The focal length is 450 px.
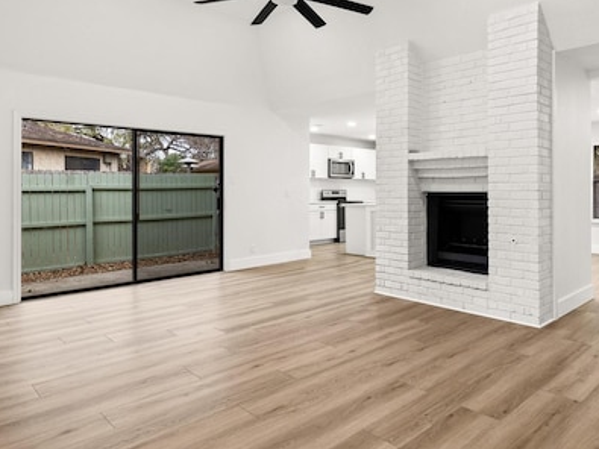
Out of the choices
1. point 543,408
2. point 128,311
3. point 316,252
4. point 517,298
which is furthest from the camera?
point 316,252

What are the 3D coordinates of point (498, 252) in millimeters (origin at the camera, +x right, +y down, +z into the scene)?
(1915, 270, 4169)

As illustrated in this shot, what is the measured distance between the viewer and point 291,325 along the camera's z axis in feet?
13.8

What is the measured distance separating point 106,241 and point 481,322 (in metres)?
5.17

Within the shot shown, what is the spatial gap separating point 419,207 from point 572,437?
3.12 meters

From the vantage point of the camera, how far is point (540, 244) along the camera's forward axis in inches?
152

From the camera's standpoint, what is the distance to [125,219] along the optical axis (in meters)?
6.81

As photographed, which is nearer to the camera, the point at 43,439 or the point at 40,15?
the point at 43,439

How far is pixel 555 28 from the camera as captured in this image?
12.1 feet

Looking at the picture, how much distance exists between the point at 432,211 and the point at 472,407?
291 centimetres

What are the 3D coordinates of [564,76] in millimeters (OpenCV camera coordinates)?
(2621, -1458, 4081)

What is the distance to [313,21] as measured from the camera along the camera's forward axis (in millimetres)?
4037

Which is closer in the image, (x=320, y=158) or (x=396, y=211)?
(x=396, y=211)

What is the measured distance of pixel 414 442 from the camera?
2262 mm

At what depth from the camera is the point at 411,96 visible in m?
4.88

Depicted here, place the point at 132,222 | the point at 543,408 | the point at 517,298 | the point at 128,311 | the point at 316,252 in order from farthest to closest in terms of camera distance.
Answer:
the point at 316,252, the point at 132,222, the point at 128,311, the point at 517,298, the point at 543,408

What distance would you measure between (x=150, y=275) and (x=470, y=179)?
4.60m

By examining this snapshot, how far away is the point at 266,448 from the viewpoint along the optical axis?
2.30 meters

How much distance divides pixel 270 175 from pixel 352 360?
4712 millimetres

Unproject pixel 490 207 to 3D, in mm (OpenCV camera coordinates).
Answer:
(1870, -169, 4214)

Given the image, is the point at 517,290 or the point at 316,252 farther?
the point at 316,252

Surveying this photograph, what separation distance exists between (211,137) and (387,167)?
3054 millimetres

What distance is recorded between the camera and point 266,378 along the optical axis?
10.2ft
